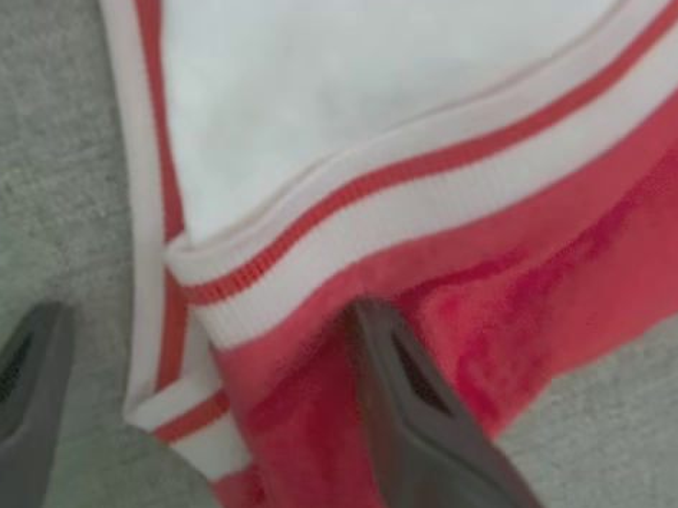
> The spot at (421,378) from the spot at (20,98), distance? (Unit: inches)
Approximately 2.5 in.
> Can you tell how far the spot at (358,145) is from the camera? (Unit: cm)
Approximately 10.4 cm.
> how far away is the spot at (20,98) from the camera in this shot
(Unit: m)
Approximately 0.088 m.
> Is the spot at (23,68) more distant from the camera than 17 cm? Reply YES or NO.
NO.
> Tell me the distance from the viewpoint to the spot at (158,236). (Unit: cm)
Approximately 9.8 cm.
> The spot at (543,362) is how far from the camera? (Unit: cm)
Approximately 12.2 cm.
